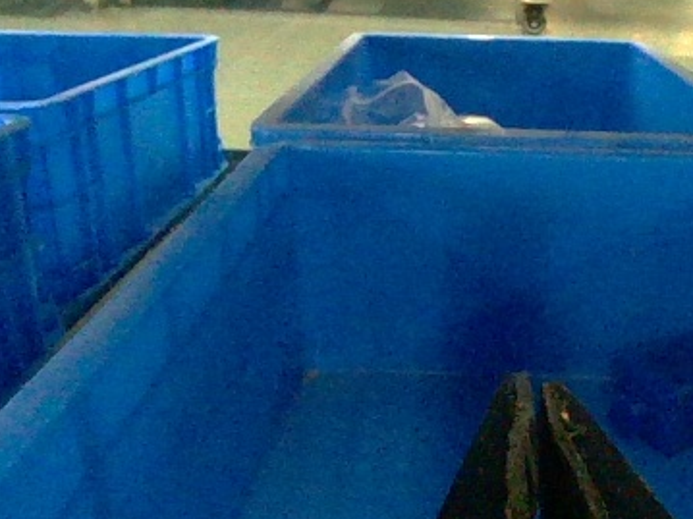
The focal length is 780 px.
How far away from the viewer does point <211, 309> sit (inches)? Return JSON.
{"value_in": 13.8}
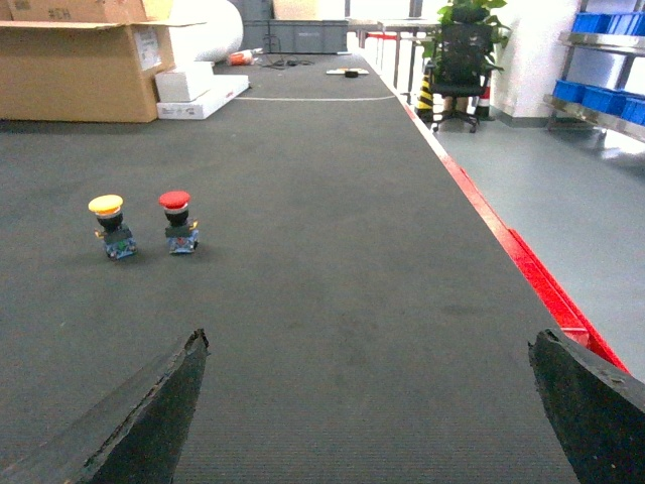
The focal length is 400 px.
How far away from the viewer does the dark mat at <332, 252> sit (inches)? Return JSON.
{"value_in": 21.9}
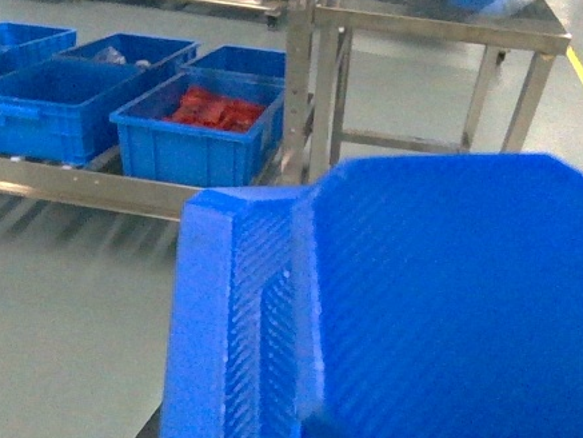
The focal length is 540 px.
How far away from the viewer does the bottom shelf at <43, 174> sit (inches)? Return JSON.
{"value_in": 55.4}
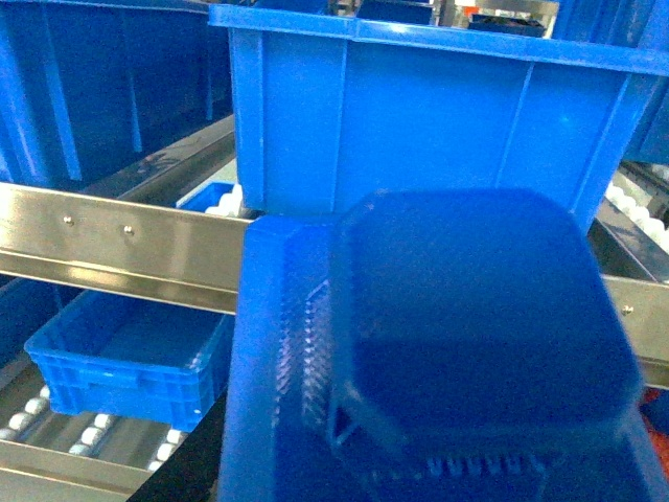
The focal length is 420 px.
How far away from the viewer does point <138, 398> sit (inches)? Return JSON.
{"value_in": 30.4}
